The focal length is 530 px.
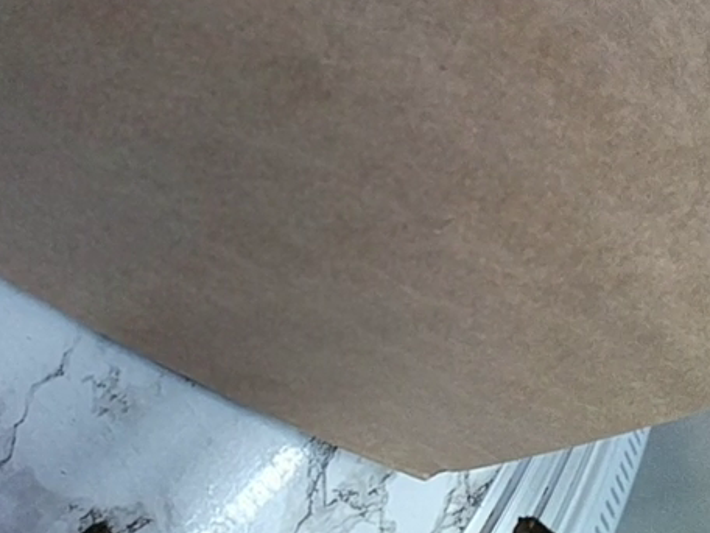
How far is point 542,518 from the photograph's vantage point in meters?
0.251

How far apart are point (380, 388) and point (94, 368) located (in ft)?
0.296

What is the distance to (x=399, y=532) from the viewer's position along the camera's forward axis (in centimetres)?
19.4

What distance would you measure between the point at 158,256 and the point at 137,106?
3.8cm

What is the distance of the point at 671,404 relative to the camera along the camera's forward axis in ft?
0.307

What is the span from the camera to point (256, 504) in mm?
164

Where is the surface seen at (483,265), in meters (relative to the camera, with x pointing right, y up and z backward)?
(0.019, 0.000, -0.077)

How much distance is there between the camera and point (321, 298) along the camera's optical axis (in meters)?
0.095

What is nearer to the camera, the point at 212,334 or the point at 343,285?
the point at 343,285

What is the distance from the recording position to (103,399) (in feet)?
0.477

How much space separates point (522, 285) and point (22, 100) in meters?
0.082

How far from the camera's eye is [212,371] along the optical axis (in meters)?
0.138

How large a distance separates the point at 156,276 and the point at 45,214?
26 mm

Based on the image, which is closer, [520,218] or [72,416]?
[520,218]

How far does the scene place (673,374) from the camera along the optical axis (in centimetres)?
8.6

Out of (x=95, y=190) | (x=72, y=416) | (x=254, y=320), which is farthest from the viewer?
(x=72, y=416)

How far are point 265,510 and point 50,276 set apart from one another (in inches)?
4.16

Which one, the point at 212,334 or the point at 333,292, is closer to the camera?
the point at 333,292

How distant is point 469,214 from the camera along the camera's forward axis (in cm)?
6.9

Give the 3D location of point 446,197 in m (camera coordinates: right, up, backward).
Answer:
(0.012, 0.009, -0.067)

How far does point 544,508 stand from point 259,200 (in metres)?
0.255

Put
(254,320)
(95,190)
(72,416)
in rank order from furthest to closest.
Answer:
1. (72,416)
2. (254,320)
3. (95,190)

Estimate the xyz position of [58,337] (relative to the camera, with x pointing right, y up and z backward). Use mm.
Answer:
(-91, -22, -143)
